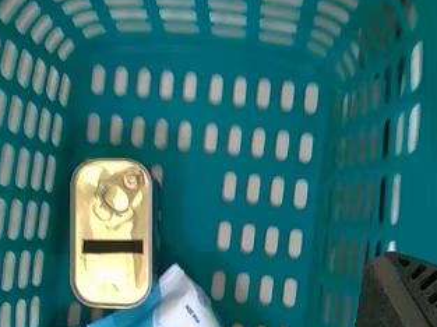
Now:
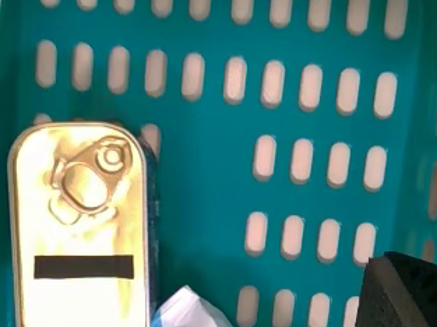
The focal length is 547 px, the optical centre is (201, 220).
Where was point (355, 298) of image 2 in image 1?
[290, 280]
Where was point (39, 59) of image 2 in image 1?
[89, 124]
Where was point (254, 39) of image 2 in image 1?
[223, 113]
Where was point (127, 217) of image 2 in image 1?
[140, 216]
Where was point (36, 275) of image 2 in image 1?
[84, 251]
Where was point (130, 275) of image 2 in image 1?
[140, 252]
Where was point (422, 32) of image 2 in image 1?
[327, 108]
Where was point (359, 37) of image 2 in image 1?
[288, 112]
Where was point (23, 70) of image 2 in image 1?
[79, 131]
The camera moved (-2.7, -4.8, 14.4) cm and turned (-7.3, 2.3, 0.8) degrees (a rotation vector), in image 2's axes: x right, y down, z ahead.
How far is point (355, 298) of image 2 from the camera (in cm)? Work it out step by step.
Match in image 1: (290, 280)
Lens distortion: small
Corrected for the turn = (290, 280) rotated by (7.3, -2.3, -0.8) degrees = (267, 209)
Parallax in y = 209 - 298 = -89 px
Pixels from centre = 209 - 220 = -11 px
Depth = (focal length * move down - pixels from centre * move ahead) / parallax = (547 * (-4.8) - (-11) * 14.4) / (-89) = (-2625.6 - (-158.4)) / (-89) = -2467.2 / (-89) = 27.7 cm
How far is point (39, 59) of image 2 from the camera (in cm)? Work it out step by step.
Match in image 1: (89, 124)
Lens distortion: small
Corrected for the turn = (89, 124) rotated by (7.3, -2.3, -0.8) degrees = (60, 51)
Parallax in x = 60 - 39 = 21 px
Pixels from centre = 60 - 201 = -141 px
Depth = (focal length * move right - pixels from centre * move ahead) / parallax = (547 * (-2.7) - (-141) * 14.4) / 21 = (-1476.9 - (-2030.4)) / 21 = 553.5 / 21 = 26.4 cm
